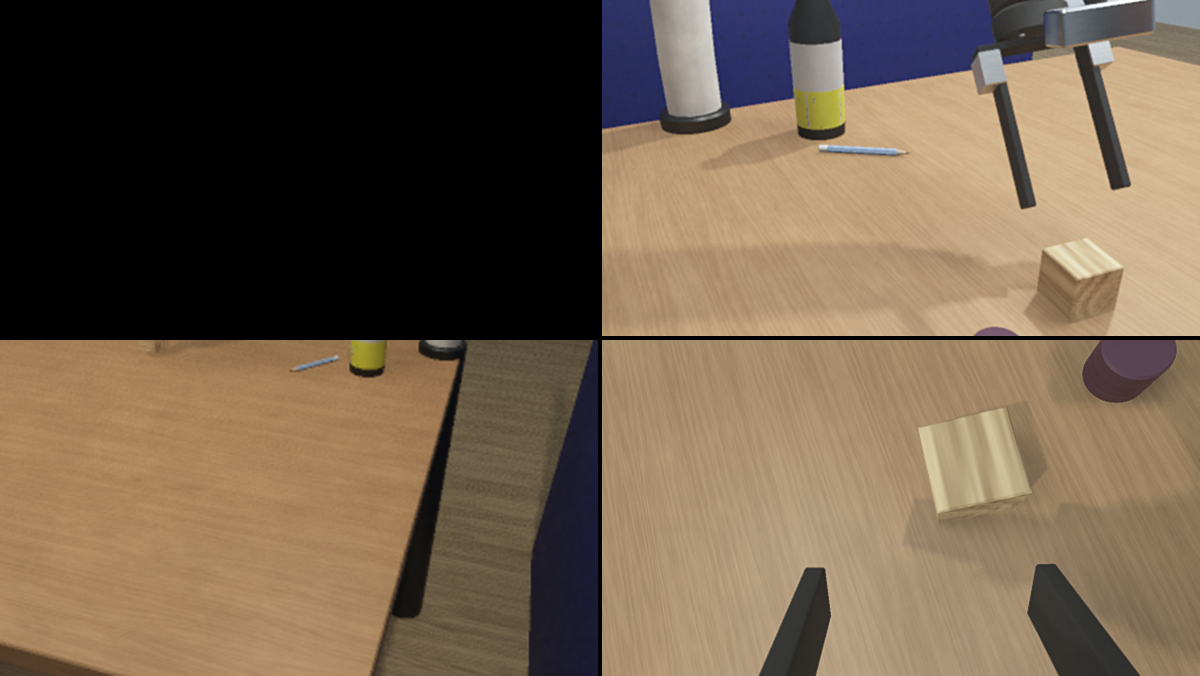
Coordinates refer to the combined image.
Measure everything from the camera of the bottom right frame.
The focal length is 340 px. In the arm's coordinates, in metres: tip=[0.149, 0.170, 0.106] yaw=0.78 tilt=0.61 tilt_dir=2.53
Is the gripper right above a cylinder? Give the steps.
Cylinder: pixel (1126, 367)
Where the gripper would land if lowered vertically: (934, 582)
Gap right in the picture ≈ 0.091 m
Gap up in the picture ≈ 0.095 m
Picture right, in the arm's axes = (cos(yaw), sin(yaw)) = (cos(0.78), sin(0.78)) = (0.711, 0.703)
Picture up, in the arm's axes = (-sin(yaw), cos(yaw)) = (-0.703, 0.711)
Move = gap right × picture right + gap up × picture up = 0.091 × (0.711, 0.703) + 0.095 × (-0.703, 0.711) = (-0.002, 0.132) m
New position = tip + move = (0.149, 0.170) + (-0.002, 0.132) = (0.147, 0.302) m
Distance to move = √((-0.002)² + 0.132²) = 0.132 m
Lined up (within 0.02 m)? 0.132 ≥ 0.02, so no
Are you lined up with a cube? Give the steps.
Cube: pixel (974, 465)
Where the gripper would land if lowered vertically: (934, 582)
Gap right in the picture ≈ 0.020 m
Gap up in the picture ≈ 0.048 m
Picture right, in the arm's axes = (cos(yaw), sin(yaw)) = (cos(0.78), sin(0.78)) = (0.711, 0.703)
Picture up, in the arm's axes = (-sin(yaw), cos(yaw)) = (-0.703, 0.711)
Move = gap right × picture right + gap up × picture up = 0.020 × (0.711, 0.703) + 0.048 × (-0.703, 0.711) = (-0.020, 0.048) m
New position = tip + move = (0.149, 0.170) + (-0.020, 0.048) = (0.129, 0.218) m
Distance to move = √((-0.020)² + 0.048²) = 0.052 m
Lined up (within 0.02 m)? 0.052 ≥ 0.02, so no
